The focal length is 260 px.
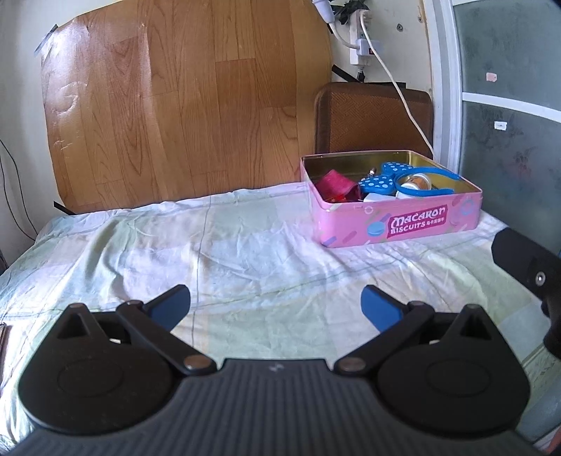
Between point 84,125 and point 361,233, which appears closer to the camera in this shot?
point 361,233

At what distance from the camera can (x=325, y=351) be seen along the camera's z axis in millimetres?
223

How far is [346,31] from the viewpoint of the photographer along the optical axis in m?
0.486

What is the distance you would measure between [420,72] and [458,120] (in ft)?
0.580

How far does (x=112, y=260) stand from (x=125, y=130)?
32.1 centimetres

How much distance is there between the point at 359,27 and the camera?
0.455 meters

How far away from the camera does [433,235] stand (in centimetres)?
36.8

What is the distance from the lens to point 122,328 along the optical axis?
0.262 ft

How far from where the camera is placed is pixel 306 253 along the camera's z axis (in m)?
0.361

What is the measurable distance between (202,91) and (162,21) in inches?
8.29

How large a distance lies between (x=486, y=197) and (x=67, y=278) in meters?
0.922

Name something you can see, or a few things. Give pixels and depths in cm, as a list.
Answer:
- small round jar (417,181): 44.9 cm
- wood-grain board (189,105): 51.6 cm
- blue polka-dot bow headband (386,179): 47.4 cm
- brown woven mat (371,119): 58.2 cm
- wrinkled pale green-and-white sheet (228,246): 40.8 cm

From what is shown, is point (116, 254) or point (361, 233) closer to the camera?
point (361, 233)

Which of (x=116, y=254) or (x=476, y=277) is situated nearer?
(x=476, y=277)

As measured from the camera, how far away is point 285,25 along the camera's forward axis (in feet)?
1.520

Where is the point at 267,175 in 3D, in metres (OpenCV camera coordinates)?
(-0.017, -0.122, 0.635)

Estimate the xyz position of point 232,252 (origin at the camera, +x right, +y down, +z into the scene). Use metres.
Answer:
(-0.062, 0.040, 0.390)

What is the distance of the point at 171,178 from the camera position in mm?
593
